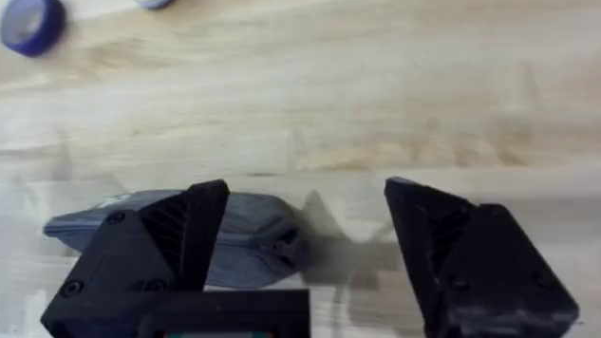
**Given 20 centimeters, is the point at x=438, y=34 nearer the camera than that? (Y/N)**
N

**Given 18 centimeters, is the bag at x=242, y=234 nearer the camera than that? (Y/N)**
N

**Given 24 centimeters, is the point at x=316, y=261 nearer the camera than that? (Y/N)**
N

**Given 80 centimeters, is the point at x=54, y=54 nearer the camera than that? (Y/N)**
Y

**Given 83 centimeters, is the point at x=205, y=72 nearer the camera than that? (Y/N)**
Y

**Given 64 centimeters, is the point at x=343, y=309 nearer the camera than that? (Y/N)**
Y

